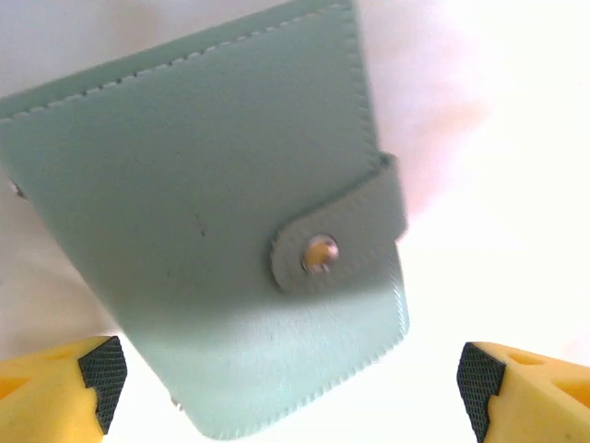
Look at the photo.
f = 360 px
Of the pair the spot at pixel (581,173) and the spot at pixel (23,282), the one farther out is the spot at pixel (581,173).
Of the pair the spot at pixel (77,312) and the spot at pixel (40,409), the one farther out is the spot at pixel (77,312).
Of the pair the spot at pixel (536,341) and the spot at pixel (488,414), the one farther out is the spot at pixel (536,341).
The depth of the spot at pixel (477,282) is 155 mm.
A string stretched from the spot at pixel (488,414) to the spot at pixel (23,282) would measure 115 mm.
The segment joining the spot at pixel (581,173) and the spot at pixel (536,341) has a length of 95 mm.
